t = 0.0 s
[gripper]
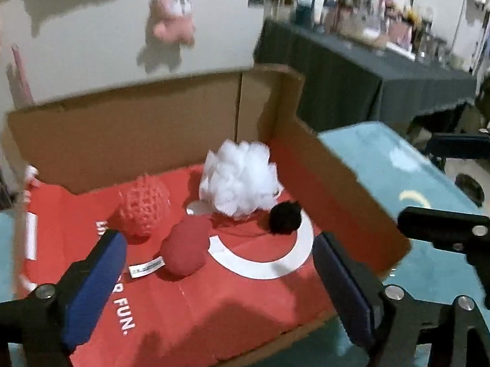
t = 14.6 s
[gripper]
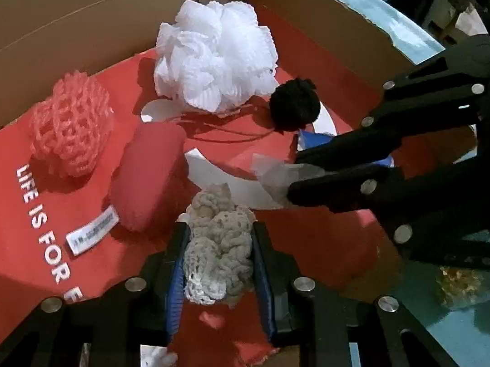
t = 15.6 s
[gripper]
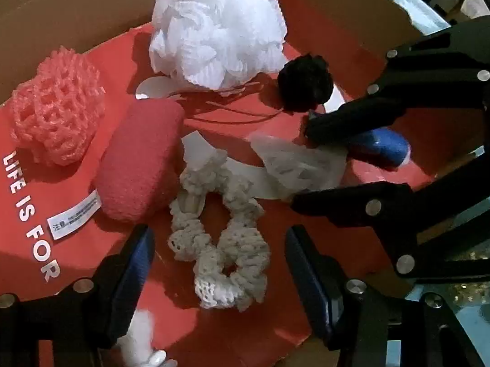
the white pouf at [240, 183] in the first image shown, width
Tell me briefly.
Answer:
Just about 9.1 cm.
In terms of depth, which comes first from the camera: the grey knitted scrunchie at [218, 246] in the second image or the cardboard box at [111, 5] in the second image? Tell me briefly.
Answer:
The grey knitted scrunchie is the nearer one.
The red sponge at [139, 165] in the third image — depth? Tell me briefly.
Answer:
12.9 cm from the camera.
